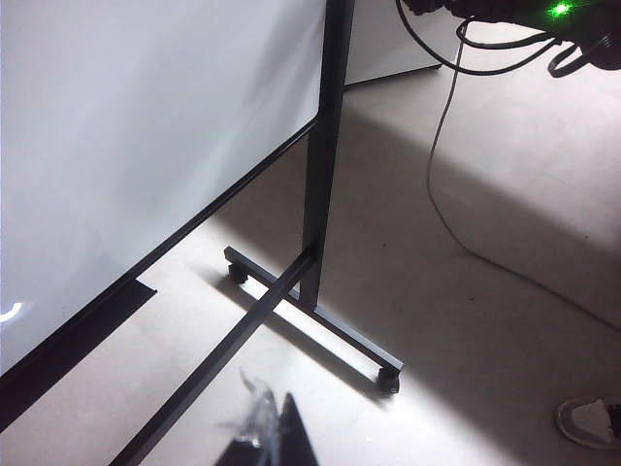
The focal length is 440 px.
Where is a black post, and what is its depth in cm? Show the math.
Position in the image: (322, 189)
Edges: (308, 151), (335, 155)
Size in pixels = sqrt((335 - 308)**2 + (155 - 151)**2) = 27 px
Actual size ~ 4.1 cm
Distance from the camera = focal length * actual size / size in pixels = 440 * 4.1 / 27 = 66.8 cm
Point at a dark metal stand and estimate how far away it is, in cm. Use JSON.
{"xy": [305, 271], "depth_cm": 87.2}
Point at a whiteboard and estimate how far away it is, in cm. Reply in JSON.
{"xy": [143, 104], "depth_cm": 33.3}
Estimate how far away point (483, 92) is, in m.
1.787
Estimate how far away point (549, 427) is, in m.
1.019
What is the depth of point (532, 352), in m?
1.128
